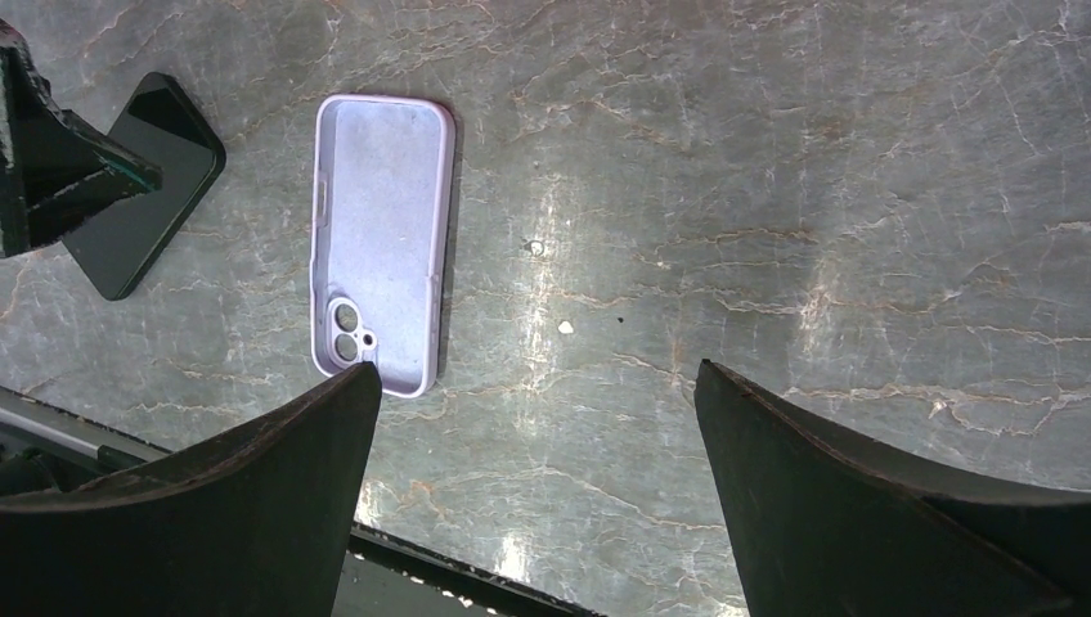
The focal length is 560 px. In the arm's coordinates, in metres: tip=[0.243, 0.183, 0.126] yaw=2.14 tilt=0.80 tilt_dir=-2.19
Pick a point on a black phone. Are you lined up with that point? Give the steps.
Black phone: at (115, 244)
Spot straight below the gripper: (627, 309)
Gap right in the image ≈ -0.333 m
Gap up in the image ≈ 0.028 m
Image right, in the arm's axes = (cos(yaw), sin(yaw)) = (cos(2.14), sin(2.14)) = (-0.539, 0.842)
Image up, in the arm's axes = (-sin(yaw), cos(yaw)) = (-0.842, -0.539)
Move = gap right × image right + gap up × image up = -0.333 × (-0.539, 0.842) + 0.028 × (-0.842, -0.539) = (0.156, -0.295) m
New position = tip + move = (0.243, 0.183) + (0.156, -0.295) = (0.399, -0.112) m
Length of the move = √(0.156² + (-0.295)²) = 0.334 m
Lined up (within 0.02 m)? 0.334 ≥ 0.02, so no
